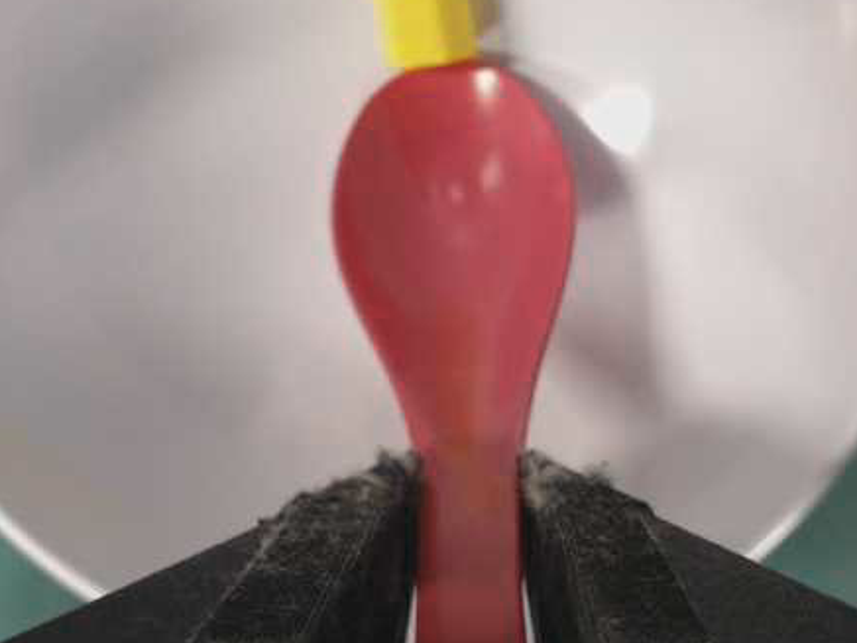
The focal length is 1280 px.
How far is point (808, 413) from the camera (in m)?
0.162
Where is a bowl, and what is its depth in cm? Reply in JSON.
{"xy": [109, 297], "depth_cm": 20.8}
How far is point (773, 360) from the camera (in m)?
0.172
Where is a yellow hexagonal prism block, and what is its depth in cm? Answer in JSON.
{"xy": [433, 12], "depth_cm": 19.4}
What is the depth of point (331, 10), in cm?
20.8
